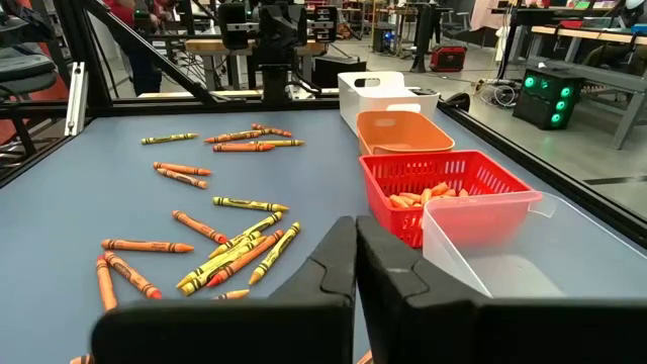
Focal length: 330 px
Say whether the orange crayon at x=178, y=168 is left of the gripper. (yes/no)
Yes
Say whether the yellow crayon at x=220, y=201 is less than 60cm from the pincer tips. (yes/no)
Yes
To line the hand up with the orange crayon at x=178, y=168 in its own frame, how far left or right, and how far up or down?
Move the gripper 21.9cm left and 8.8cm down.
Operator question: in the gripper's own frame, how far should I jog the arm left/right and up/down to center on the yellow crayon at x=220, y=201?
Move 13.5cm left and 10.2cm down.
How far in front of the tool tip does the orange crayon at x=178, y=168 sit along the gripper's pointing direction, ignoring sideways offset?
34.3cm or so.
